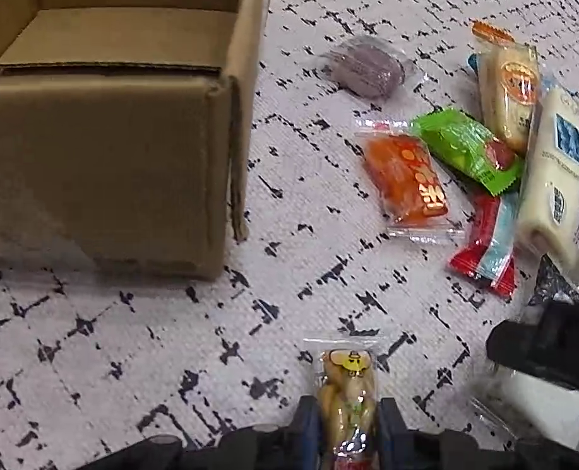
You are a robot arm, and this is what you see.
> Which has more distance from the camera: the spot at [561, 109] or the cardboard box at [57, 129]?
spot at [561, 109]
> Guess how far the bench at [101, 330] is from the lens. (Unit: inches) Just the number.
6.6
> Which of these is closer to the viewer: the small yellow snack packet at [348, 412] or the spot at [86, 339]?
small yellow snack packet at [348, 412]
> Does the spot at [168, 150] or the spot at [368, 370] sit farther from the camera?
spot at [368, 370]
